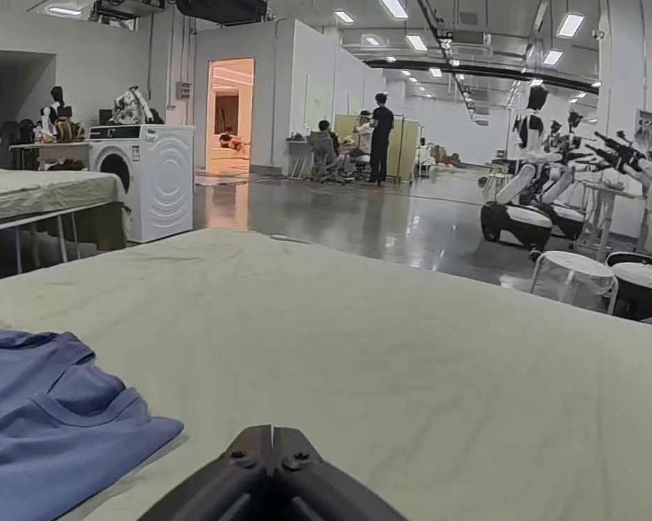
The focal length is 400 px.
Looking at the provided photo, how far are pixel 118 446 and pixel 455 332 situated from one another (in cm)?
57.4

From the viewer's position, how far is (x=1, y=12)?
400.8 cm

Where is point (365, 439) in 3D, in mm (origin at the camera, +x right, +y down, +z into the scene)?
(47, 192, 406)

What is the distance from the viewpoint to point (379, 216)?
15.531ft

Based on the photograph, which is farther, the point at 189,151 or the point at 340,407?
the point at 189,151

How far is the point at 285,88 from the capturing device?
23.046 ft

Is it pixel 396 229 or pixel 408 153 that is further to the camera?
pixel 408 153

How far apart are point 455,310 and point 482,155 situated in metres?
7.60

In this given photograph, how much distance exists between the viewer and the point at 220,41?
7.20 meters

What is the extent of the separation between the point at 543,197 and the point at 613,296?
379.5cm

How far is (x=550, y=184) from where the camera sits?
4.57 m

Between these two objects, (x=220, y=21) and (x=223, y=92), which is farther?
(x=223, y=92)

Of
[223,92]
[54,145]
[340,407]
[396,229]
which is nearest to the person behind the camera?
[340,407]

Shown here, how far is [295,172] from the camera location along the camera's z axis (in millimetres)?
7384

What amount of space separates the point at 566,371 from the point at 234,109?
8322 millimetres

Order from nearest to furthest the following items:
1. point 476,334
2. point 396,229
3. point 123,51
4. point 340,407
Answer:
point 340,407 → point 476,334 → point 396,229 → point 123,51

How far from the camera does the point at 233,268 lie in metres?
0.92

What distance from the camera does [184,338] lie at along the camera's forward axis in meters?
0.57

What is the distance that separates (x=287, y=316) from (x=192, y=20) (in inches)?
337.49

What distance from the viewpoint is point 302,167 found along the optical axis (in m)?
7.31

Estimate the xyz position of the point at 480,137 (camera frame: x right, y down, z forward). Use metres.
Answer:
(3.129, -2.420, 7.450)

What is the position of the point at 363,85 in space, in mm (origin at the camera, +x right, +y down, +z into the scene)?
(873, -3667, 7911)

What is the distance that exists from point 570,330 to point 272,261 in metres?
0.72
